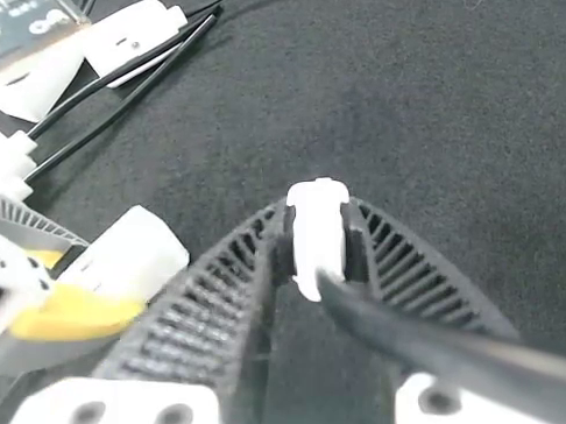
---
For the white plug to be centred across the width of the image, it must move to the right.
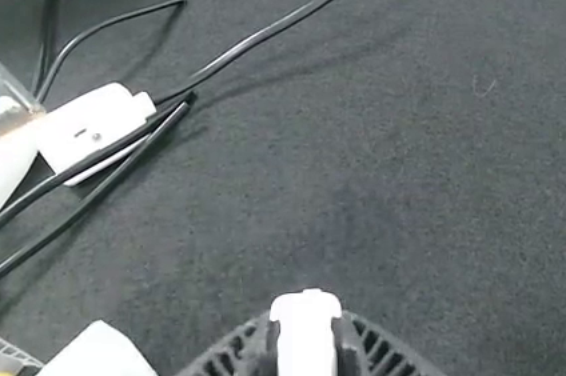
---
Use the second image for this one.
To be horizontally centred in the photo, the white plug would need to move right.
